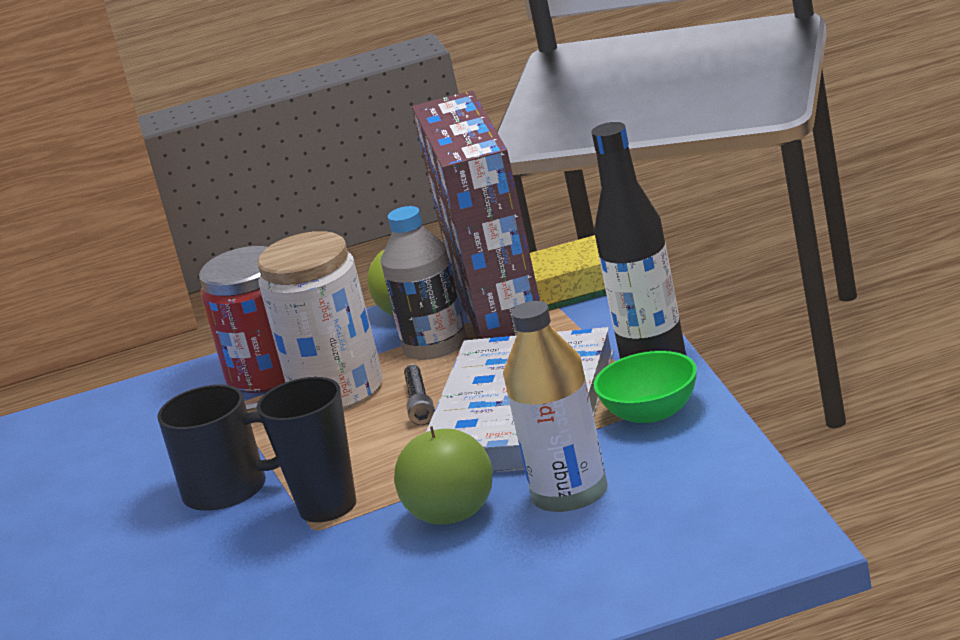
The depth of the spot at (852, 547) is 6.1 feet.
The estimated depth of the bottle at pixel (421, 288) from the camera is 7.4 feet.
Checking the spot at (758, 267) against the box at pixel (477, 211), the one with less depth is the box at pixel (477, 211).
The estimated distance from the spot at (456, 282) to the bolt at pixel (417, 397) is 0.8 feet.
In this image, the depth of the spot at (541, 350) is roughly 6.4 feet.
